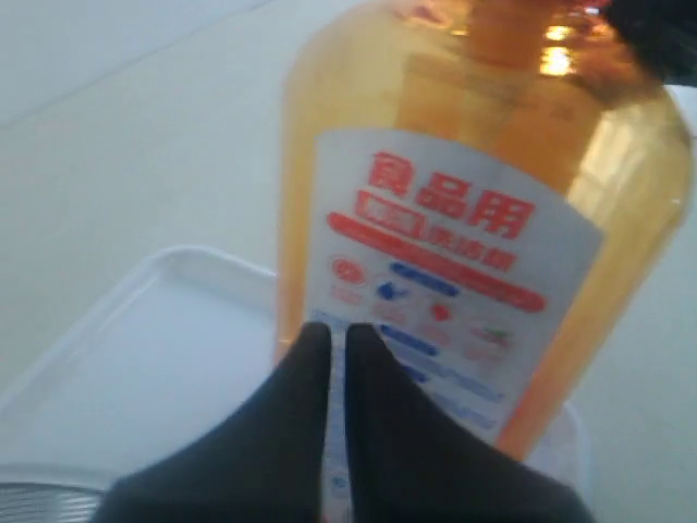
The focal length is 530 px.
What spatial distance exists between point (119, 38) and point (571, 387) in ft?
1.533

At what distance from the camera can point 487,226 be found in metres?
0.117

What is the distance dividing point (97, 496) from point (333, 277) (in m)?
0.107

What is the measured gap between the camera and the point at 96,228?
1.196 feet

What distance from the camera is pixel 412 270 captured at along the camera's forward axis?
0.133 m

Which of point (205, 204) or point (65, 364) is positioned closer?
point (65, 364)

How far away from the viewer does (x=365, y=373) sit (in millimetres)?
98

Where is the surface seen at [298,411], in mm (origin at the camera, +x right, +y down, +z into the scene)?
(-7, 27, 85)

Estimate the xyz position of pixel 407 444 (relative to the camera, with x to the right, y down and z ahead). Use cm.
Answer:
(0.8, 2.8, 7.4)

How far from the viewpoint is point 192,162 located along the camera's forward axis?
0.431 meters

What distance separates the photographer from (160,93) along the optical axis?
504 millimetres

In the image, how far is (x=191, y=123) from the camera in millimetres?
473

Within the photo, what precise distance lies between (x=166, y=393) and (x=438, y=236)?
209 mm

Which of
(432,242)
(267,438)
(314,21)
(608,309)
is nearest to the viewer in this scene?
(267,438)

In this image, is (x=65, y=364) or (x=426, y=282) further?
(x=65, y=364)

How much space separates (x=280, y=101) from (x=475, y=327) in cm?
42.4

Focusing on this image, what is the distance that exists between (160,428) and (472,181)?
219mm

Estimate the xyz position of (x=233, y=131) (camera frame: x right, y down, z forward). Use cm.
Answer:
(-9.9, -9.3, 47.1)

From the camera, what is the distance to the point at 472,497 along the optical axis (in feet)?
0.199

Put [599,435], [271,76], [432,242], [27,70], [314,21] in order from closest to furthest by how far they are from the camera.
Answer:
[432,242] < [599,435] < [27,70] < [271,76] < [314,21]

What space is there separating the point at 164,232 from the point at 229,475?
323 millimetres

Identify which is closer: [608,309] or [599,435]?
[599,435]

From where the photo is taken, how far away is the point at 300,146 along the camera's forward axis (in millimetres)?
464
